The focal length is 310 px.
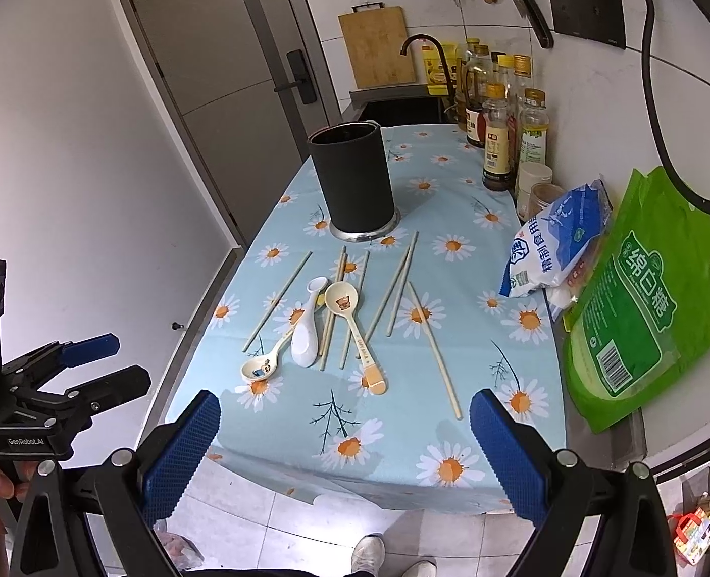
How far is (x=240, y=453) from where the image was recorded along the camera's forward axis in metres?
0.29

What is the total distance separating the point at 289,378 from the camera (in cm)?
34.5

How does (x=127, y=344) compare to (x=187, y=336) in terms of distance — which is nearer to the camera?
(x=127, y=344)

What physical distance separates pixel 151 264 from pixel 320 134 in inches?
55.60

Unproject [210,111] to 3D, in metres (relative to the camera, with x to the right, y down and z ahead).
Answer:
(-0.751, -0.958, 1.329)

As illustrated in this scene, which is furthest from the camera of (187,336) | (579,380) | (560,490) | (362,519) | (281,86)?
(187,336)

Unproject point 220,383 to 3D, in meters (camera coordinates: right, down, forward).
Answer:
(-0.171, 0.120, 0.357)

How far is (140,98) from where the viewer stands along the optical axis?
1.14 metres

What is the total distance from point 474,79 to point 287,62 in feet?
3.21

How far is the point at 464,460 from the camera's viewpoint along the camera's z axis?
0.797 ft

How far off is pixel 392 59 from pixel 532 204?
106.6 centimetres

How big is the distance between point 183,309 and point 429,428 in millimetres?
1740

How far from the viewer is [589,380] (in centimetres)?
22.6

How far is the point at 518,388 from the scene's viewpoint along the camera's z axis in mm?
278

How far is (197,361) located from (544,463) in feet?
1.41

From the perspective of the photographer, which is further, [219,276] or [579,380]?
[219,276]

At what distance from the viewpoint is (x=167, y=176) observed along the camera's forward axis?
1.45 metres

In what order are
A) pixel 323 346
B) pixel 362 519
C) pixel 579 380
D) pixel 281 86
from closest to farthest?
pixel 579 380, pixel 323 346, pixel 362 519, pixel 281 86

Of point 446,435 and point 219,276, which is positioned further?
point 219,276

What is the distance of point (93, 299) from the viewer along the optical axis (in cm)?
103.5

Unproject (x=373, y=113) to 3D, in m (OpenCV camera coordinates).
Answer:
(0.081, -0.718, 1.125)

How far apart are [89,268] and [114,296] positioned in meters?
0.20

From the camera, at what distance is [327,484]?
0.30 m
